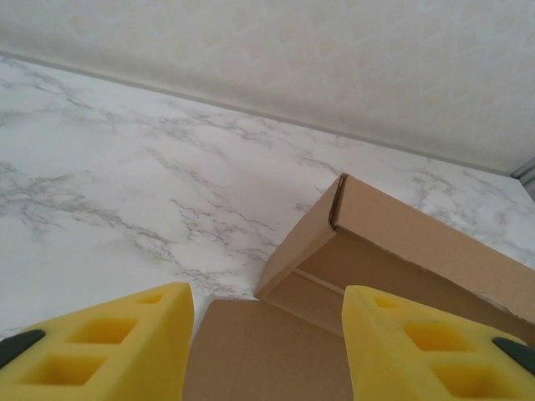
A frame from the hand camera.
Input: How much lateral travel brings the tool tip in line with the box located at column 272, row 348?
Output: right by 0.2 cm
Input: Robot, how far forward along the approach axis is the box located at column 272, row 348 from your fingertips?
Output: 12.8 cm
Input: For the gripper to line up with the box located at column 272, row 348, what vertical move in the end effector's frame is needed?
Output: down by 19.9 cm
